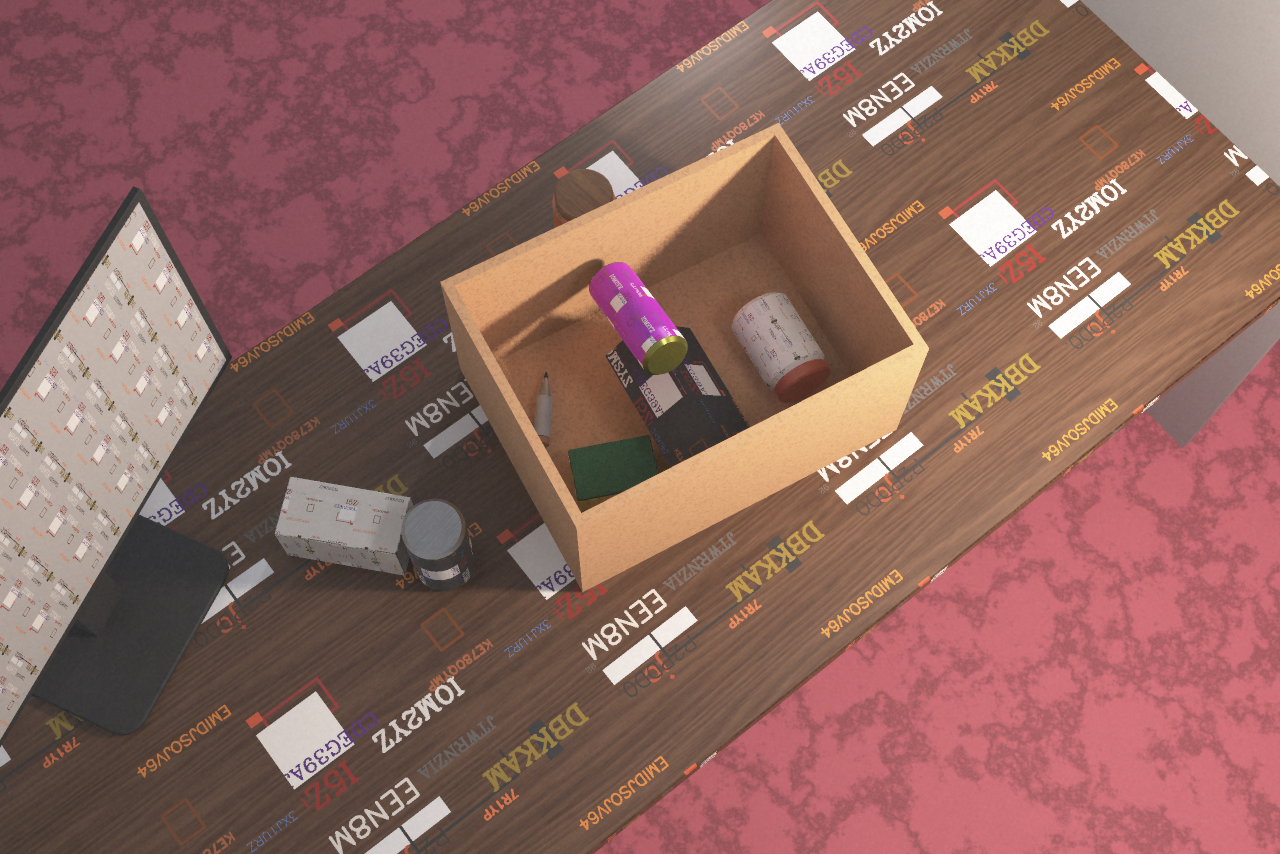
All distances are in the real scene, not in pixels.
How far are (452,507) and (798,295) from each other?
1.638 feet

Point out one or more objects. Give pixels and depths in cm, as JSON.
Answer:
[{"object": "marker", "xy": [543, 412], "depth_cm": 183.6}, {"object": "can", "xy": [438, 544], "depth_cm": 167.2}]

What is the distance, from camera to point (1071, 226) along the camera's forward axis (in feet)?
6.41

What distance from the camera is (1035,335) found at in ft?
6.23

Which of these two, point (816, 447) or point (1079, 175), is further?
point (1079, 175)

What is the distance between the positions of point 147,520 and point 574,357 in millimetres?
506

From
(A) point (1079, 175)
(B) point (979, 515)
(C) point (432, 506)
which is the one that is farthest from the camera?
(A) point (1079, 175)

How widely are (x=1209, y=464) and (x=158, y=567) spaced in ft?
5.20

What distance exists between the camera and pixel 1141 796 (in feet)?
7.66

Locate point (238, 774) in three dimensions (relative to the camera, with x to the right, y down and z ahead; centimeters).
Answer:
(-41.7, 36.1, 170.5)

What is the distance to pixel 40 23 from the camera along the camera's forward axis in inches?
110.78

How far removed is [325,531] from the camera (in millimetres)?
1726

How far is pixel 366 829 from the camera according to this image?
5.528 feet

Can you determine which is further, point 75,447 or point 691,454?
point 691,454

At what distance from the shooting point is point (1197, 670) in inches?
94.57

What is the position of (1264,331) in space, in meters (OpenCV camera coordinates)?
(0.828, -0.127, 2.176)

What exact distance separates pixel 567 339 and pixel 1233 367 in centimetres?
99.3

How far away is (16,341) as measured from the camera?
2.59 m
